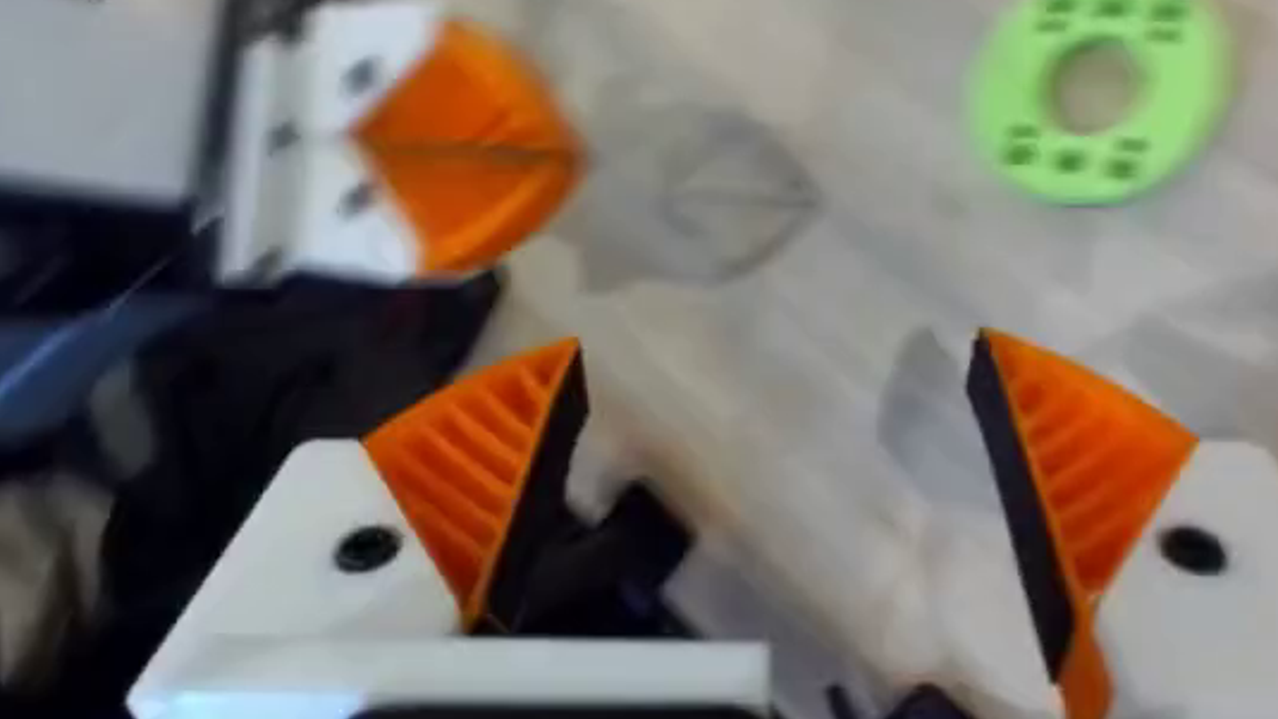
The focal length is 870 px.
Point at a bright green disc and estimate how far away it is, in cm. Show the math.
Pixel: (1095, 82)
Opposite edges: (997, 31), (1208, 137)
Apparent size = sqrt((1208 - 997)^2 + (137 - 31)^2) = 236 px
Real size: about 8.7 cm
Depth = focal length * real size / apparent size = 870 * 8.7 / 236 = 32.1 cm
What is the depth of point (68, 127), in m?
0.254
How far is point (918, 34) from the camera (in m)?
0.374
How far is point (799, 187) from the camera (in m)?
0.404
